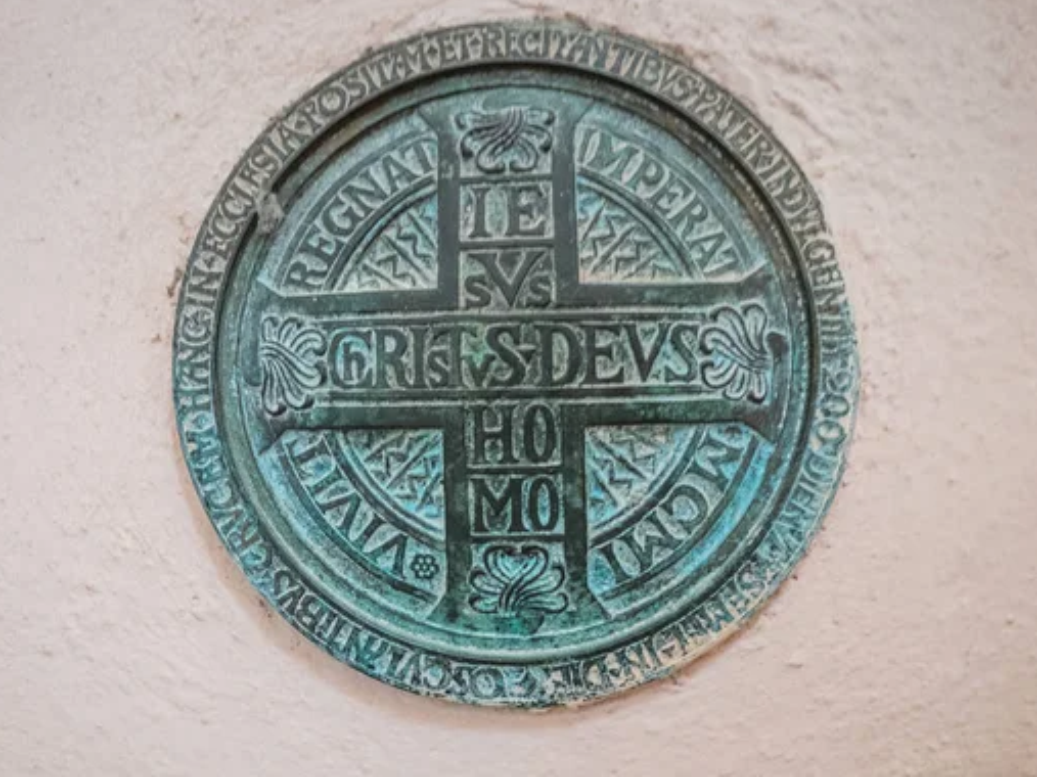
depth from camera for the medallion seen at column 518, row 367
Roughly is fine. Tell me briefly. It's roughly 0.65 metres from the lens.
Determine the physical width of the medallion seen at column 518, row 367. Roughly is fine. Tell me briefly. Best guess: 0.30 metres.
